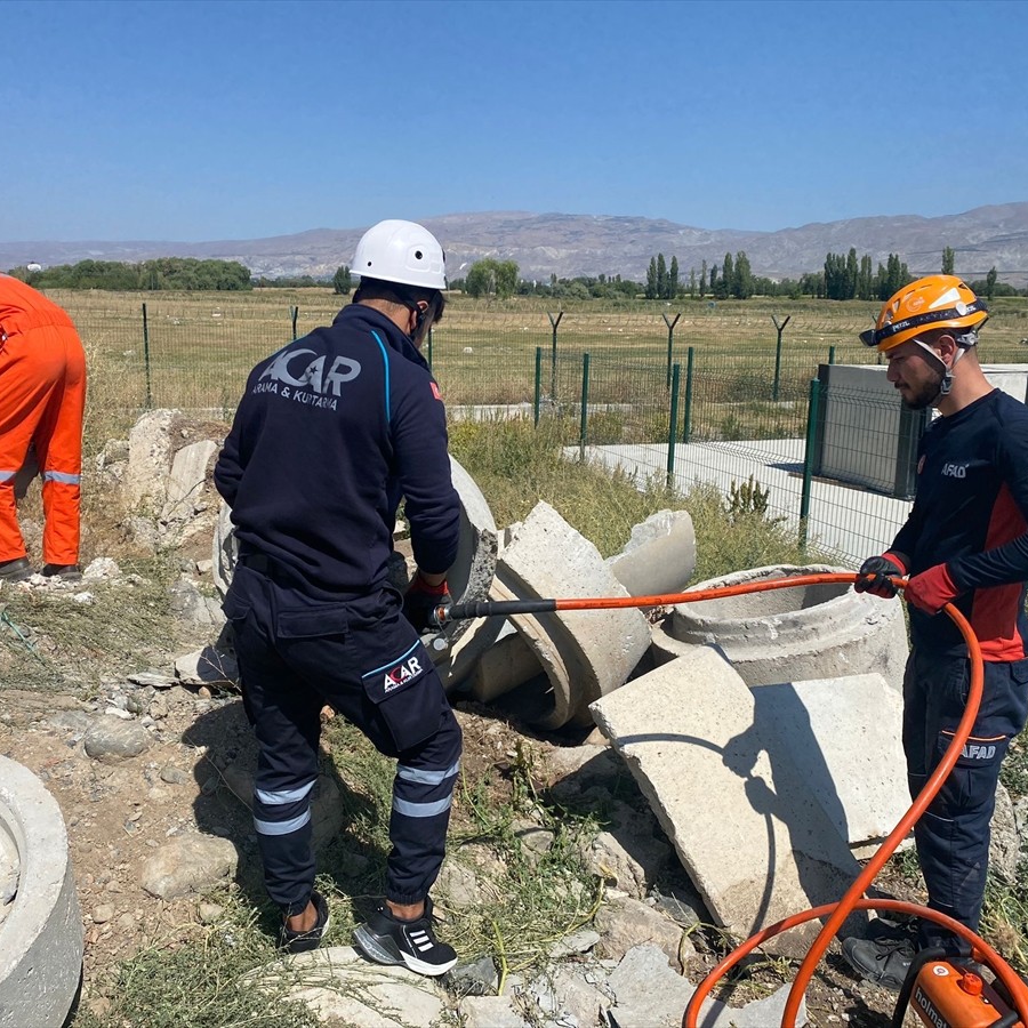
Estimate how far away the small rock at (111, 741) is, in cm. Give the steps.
Endpoints: (82, 740), (149, 740)
Actual size ≈ 27.2 cm
Apparent size = 149 − 82 = 67 px
Focal length ≈ 960 px
Depth = focal length × actual size / apparent size = 960 × 27.2 / 67 = 389.7 cm
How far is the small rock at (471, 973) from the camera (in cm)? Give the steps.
Endpoints: (444, 981), (498, 981)
Actual size ≈ 17.3 cm
Apparent size = 498 − 444 = 54 px
Depth = focal length × actual size / apparent size = 960 × 17.3 / 54 = 307.6 cm
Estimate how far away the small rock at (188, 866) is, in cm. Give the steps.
Endpoints: (139, 877), (238, 856)
Actual size ≈ 35.9 cm
Apparent size = √((238 − 139)² + (877 − 856)²) = 101 px
Depth = focal length × actual size / apparent size = 960 × 35.9 / 101 = 341.2 cm
